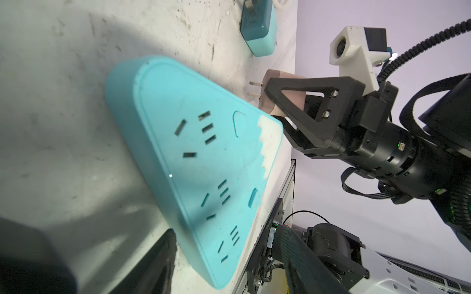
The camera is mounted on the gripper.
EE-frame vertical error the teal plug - 11.3 centimeters up
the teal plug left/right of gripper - right
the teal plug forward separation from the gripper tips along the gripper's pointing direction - 13.6 centimeters
